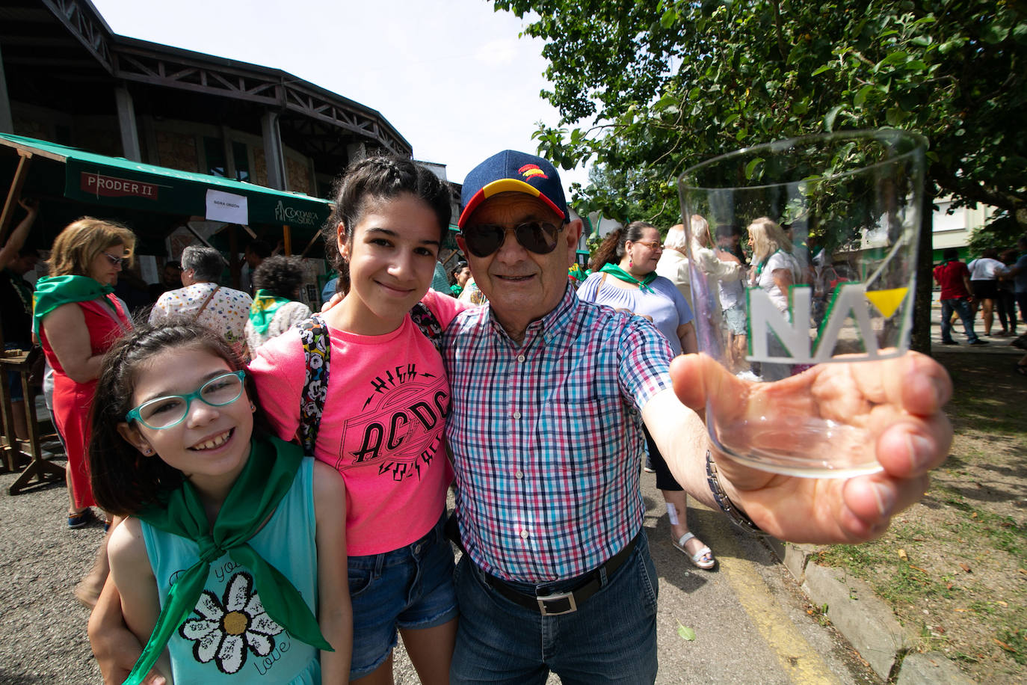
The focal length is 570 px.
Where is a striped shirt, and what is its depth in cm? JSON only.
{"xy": [549, 435], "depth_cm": 99.4}
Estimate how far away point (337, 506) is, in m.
1.06
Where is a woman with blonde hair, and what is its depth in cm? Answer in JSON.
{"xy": [82, 346], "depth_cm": 204.9}
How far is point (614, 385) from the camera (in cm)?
99.1
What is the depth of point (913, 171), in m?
0.52
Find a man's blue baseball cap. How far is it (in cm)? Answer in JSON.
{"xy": [511, 181], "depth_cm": 99.2}
